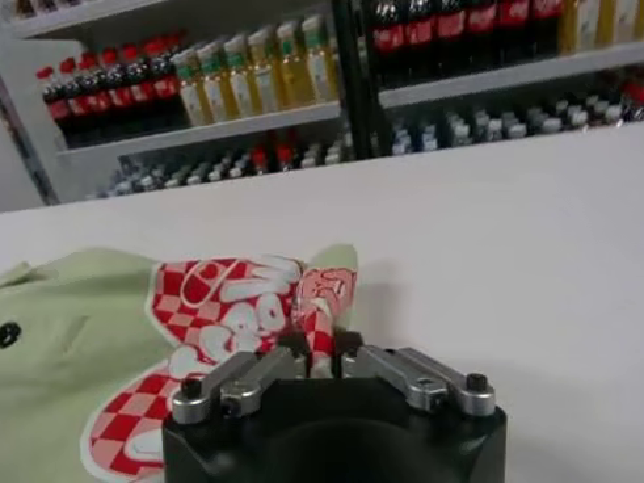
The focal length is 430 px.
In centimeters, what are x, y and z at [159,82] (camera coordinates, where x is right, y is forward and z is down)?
(-44.2, 116.4, -43.2)

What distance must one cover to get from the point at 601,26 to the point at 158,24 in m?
1.22

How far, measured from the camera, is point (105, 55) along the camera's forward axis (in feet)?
3.96

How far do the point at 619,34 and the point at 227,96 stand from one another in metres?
0.91

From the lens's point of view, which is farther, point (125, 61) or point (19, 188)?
point (19, 188)

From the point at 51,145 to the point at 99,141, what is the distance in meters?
0.14

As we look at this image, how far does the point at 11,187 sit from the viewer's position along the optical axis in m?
2.15

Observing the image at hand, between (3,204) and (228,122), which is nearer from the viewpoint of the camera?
(228,122)

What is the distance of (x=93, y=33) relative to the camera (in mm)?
1423

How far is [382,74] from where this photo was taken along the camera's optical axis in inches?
40.38

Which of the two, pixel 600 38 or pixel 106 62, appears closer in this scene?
pixel 600 38

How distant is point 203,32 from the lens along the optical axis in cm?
136.5

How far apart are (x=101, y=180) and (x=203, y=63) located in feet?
1.85

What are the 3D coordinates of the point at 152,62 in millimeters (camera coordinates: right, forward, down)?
(-457, 1154, -481)

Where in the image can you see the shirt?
(29,355)

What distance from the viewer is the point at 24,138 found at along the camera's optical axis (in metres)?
1.20

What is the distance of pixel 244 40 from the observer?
1117mm

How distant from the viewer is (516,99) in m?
1.12
